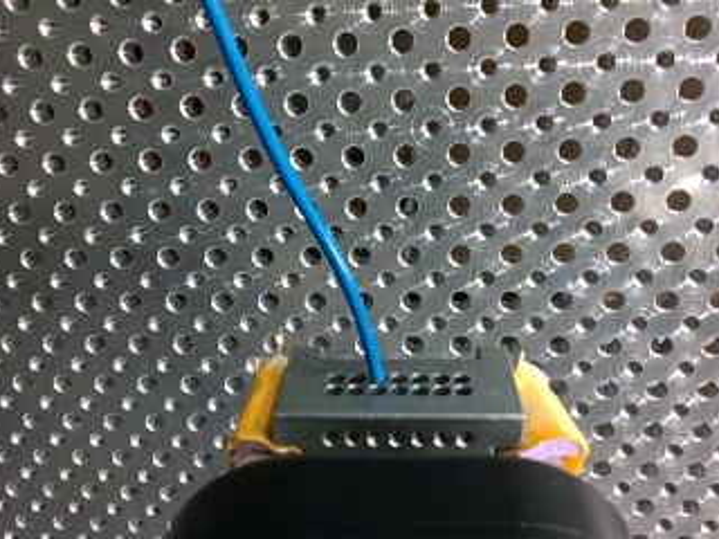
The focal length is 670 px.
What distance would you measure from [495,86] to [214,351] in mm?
161

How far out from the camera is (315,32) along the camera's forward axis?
24.5 centimetres

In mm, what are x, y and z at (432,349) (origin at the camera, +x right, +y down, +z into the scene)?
(31, 34, 283)

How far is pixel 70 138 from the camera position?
0.28m

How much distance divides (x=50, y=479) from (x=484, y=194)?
25.0 centimetres

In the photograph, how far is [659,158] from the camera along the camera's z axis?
24.3 cm

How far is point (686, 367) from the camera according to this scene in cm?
27.4

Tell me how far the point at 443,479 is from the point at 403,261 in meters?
0.20

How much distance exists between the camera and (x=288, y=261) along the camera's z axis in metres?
0.28

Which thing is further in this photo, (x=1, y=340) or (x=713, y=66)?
(x=1, y=340)

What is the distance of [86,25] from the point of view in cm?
25.6

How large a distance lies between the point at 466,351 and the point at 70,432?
0.19 meters

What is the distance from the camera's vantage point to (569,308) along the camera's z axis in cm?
26.8

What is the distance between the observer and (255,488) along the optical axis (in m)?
0.08

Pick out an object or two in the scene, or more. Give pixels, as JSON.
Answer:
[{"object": "dark grey connector", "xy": [401, 412]}]

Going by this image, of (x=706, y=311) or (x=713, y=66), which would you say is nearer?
(x=713, y=66)

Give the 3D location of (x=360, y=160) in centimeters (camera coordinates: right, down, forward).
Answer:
(0.1, -4.3, 26.6)

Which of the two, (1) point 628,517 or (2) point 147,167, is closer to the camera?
(2) point 147,167
